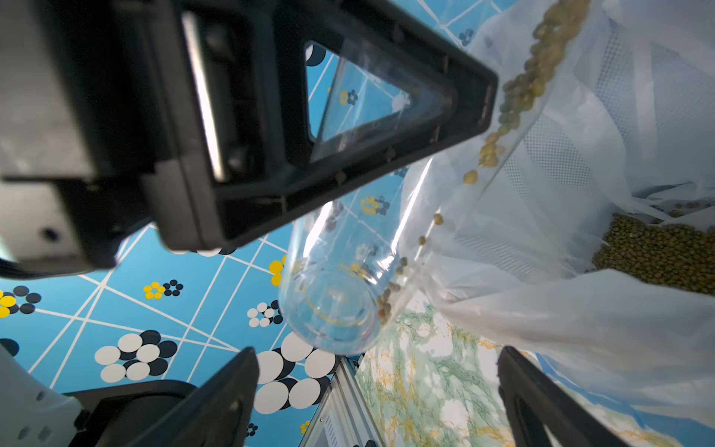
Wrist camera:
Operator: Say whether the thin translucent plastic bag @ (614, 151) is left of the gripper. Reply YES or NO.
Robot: NO
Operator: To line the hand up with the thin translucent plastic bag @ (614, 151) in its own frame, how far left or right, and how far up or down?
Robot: right 0.241m, up 0.033m
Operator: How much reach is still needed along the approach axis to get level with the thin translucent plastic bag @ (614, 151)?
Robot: 0.191m
